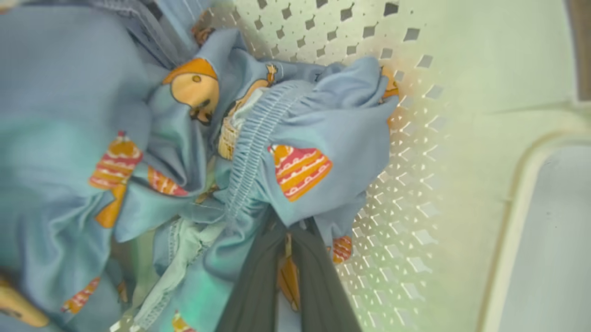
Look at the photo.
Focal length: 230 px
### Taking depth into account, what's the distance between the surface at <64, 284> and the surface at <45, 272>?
~1.2 cm.

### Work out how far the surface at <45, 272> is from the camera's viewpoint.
~7.8 cm.

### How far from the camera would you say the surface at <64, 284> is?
~8.7 cm.

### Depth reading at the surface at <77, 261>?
~8.9 cm.

